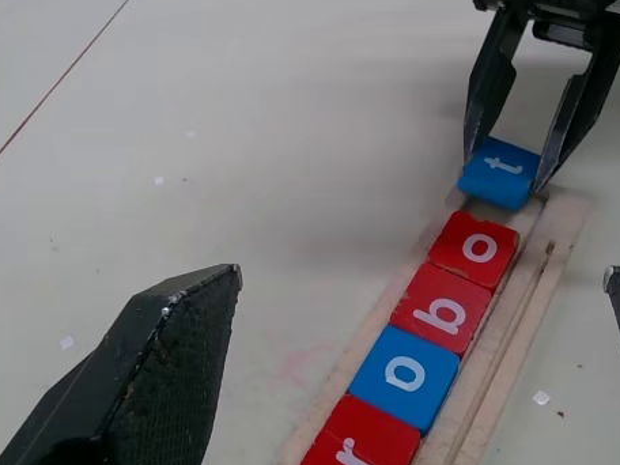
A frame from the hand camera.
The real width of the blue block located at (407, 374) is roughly 30mm.
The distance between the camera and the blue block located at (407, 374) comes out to 186mm.
